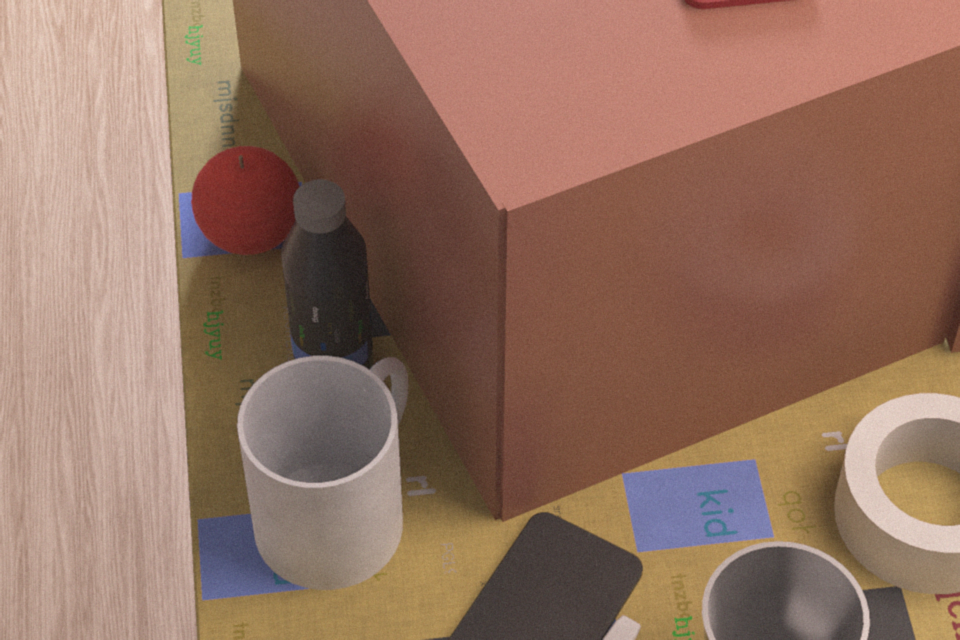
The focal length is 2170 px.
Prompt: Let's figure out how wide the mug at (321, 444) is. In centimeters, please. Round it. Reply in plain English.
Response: Maybe 9 cm.

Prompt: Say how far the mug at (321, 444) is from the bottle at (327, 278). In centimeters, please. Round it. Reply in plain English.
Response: Around 11 cm, point to point.

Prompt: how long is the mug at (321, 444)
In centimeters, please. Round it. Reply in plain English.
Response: My estimate is 14 cm.

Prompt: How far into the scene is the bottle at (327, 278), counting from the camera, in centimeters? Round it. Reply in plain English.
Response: It's about 128 cm away.

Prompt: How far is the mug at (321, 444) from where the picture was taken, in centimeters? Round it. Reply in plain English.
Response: That's 132 cm.

